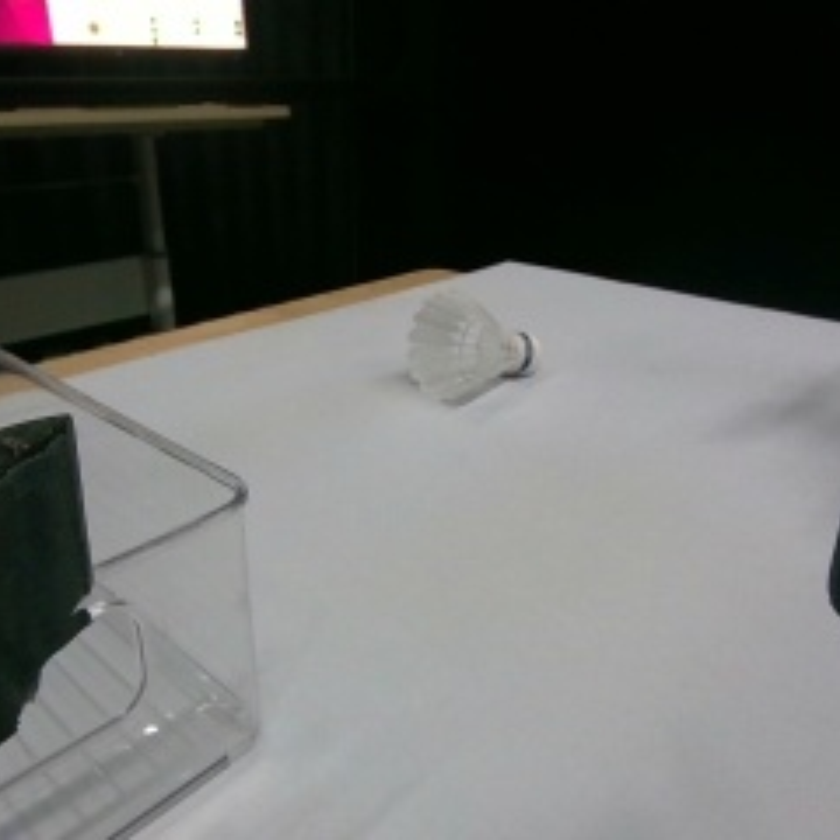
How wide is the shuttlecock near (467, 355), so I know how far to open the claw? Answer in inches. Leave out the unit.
2.5
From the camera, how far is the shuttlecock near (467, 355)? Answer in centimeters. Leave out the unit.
45.1
